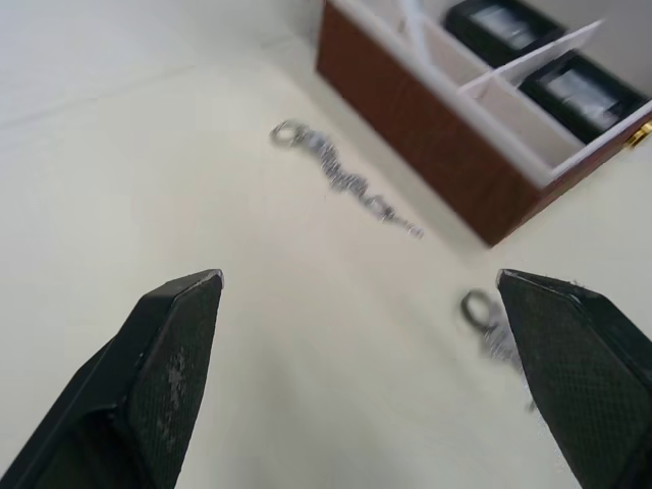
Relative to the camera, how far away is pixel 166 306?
0.235 feet

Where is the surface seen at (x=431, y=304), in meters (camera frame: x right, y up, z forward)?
(0.053, -0.031, 0.204)

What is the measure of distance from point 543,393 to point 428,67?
0.575ft

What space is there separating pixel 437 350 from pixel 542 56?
23.1 centimetres

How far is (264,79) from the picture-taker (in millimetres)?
274

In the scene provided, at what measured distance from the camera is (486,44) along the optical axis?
0.30 metres

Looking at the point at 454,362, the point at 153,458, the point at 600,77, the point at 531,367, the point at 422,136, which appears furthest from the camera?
the point at 600,77

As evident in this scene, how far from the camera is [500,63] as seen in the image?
29.4cm

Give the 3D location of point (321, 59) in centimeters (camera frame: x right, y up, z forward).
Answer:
(-0.3, 12.4, 26.8)

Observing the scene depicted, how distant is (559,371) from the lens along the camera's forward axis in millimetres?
77

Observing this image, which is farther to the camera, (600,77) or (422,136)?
(600,77)

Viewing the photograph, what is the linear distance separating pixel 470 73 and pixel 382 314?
7.35 inches

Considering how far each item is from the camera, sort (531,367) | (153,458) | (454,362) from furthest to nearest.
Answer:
(454,362) → (531,367) → (153,458)

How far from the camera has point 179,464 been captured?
71 millimetres

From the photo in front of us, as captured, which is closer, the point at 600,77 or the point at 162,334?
the point at 162,334

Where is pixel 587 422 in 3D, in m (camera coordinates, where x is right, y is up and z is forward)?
(0.045, -0.031, 0.069)

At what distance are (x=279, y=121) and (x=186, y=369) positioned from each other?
0.21 metres

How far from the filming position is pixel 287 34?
30.2 cm

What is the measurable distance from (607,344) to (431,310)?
0.458 feet

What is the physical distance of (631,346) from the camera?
6.2 centimetres

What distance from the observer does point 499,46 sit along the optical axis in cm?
29.4

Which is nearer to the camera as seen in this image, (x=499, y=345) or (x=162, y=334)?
(x=162, y=334)

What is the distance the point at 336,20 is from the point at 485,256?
16.3 centimetres
